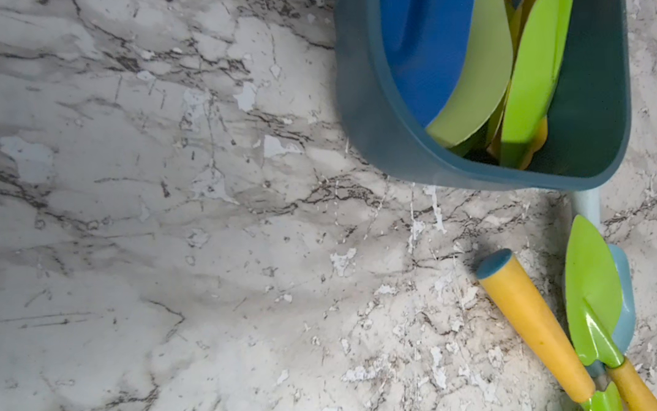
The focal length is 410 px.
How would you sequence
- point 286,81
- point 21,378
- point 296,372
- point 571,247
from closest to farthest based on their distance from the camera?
point 21,378
point 296,372
point 286,81
point 571,247

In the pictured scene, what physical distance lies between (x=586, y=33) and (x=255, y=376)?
258mm

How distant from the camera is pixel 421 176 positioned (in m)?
0.200

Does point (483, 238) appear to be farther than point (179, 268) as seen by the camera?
Yes

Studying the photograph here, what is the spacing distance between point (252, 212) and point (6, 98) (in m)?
0.091

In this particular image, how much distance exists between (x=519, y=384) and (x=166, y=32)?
0.857 feet

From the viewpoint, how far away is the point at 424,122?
183 mm

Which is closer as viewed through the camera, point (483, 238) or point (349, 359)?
point (349, 359)

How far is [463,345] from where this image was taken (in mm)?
229

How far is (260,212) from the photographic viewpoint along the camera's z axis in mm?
199

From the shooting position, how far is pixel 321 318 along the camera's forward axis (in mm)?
201

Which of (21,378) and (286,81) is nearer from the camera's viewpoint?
(21,378)

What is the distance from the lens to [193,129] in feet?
0.639

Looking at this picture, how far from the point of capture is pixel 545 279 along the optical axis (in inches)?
10.30

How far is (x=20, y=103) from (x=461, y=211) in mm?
205

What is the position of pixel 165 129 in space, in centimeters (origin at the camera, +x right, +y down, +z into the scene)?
(-6.6, -2.8, 19.1)

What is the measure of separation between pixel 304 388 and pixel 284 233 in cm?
6.9

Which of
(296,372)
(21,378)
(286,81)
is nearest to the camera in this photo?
(21,378)

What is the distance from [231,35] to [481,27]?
11.8 centimetres

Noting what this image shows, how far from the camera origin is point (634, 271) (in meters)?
0.300

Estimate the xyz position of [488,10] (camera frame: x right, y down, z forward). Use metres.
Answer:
(0.080, -0.090, 0.202)

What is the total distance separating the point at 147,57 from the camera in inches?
7.60

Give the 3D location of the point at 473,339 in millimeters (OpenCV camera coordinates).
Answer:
(88, 76, 232)
